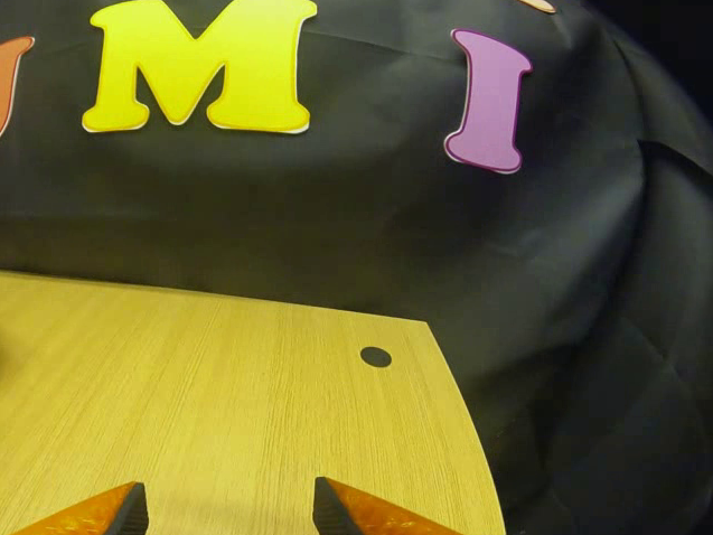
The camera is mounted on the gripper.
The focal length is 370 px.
What's the camera's distance to the wooden table at pixel (187, 399)?
a) 0.379 m b) 1.759 m c) 3.789 m d) 0.817 m
Answer: a) 0.379 m
Distance between the wooden table at pixel (187, 399) and the spot at pixel (85, 475) please
a) 0.354 m b) 0.041 m c) 0.172 m d) 0.084 m
Answer: c) 0.172 m
How far away does the spot at pixel (343, 454) sit from the point where this was shot?
a) 0.367 m b) 0.222 m
Answer: a) 0.367 m
is the spot at pixel (375, 515) behind the spot at pixel (418, 237) depth-wise
a) No b) Yes
Answer: a) No
